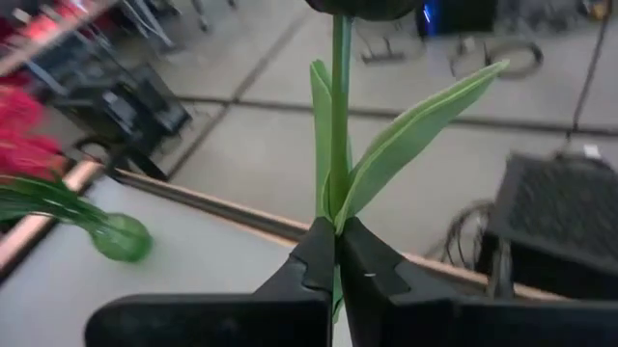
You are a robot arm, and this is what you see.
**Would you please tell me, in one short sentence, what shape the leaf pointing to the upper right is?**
It is long and narrow, tapering to a point.

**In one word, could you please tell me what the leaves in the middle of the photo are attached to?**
Stem

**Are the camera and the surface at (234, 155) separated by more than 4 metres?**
No.

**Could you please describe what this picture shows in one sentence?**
A black gripper is around a green stem with long leaves above a pale surface, with another green item lying to the left and dark equipment on a tiled floor in the blurry background.

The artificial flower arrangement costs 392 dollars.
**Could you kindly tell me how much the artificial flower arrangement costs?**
392 dollars

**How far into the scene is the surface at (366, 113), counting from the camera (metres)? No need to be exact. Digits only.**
1.8

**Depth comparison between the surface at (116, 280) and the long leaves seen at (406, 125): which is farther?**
surface at (116, 280)

